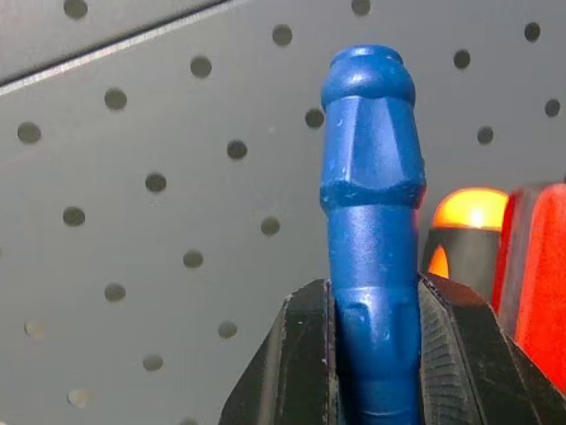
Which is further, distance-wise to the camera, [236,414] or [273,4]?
[273,4]

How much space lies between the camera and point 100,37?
165 mm

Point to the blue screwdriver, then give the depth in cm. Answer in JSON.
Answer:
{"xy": [369, 287], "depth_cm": 8.9}

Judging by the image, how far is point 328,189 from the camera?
0.314 ft

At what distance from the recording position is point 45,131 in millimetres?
168

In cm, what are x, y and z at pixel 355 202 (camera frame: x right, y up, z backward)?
(1.3, 0.2, -9.2)

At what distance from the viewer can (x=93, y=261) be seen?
0.574 ft

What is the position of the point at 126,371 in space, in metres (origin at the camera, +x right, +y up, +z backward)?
(-0.056, -0.057, -0.181)

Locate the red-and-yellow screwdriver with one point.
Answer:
(556, 292)

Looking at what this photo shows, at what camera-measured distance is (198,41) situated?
167 mm

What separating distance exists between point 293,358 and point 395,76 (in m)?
0.058

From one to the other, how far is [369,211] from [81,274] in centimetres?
12.1

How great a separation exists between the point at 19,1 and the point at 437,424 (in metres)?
0.166

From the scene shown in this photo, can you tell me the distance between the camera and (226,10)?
0.167 meters

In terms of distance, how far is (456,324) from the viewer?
0.074m

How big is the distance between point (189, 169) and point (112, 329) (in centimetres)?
6.3

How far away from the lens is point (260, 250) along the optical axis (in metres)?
0.179

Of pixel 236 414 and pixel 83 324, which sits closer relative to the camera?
pixel 236 414
